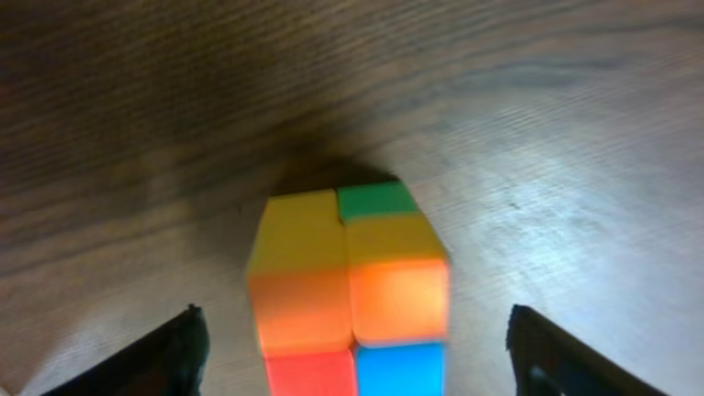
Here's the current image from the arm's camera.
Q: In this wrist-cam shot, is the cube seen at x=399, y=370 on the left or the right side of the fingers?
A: Hmm, right.
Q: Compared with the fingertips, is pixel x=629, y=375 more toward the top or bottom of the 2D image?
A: Pixel x=629, y=375 is closer to the bottom edge than the fingertips.
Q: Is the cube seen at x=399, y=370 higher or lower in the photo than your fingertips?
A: In the photo, the cube seen at x=399, y=370 appears lower than the fingertips.
